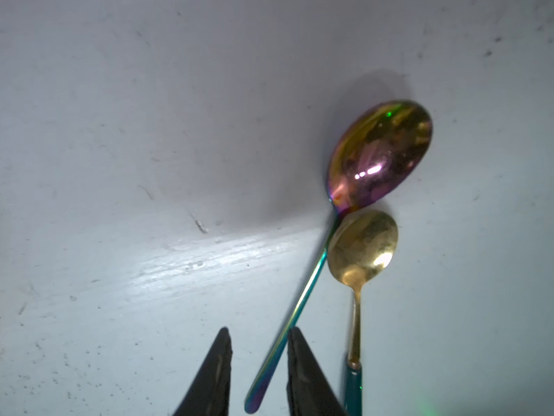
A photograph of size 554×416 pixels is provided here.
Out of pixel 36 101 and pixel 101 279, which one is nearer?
pixel 36 101

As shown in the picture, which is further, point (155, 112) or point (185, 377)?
point (185, 377)

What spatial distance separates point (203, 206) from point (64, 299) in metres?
0.10

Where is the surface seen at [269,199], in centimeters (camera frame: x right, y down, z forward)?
(-0.5, -0.4, 12.3)

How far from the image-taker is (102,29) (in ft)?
0.29

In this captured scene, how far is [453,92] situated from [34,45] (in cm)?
18.6

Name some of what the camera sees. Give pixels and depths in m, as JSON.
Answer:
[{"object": "iridescent spoon", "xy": [377, 155], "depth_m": 0.105}, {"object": "gold spoon", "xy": [364, 245], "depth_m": 0.124}]

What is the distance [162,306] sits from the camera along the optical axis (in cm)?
13.4

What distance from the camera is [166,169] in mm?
110

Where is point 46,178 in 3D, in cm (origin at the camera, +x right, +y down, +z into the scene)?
(-11.2, -1.3, 10.2)

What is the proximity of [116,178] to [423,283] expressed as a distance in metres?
0.18

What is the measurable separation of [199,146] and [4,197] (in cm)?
10.1

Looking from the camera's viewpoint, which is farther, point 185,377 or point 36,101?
point 185,377

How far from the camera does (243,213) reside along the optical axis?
123mm

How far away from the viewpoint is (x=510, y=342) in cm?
17.6

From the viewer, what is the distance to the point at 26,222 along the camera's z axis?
0.11 m

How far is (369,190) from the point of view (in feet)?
0.37

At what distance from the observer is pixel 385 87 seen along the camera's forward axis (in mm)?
113
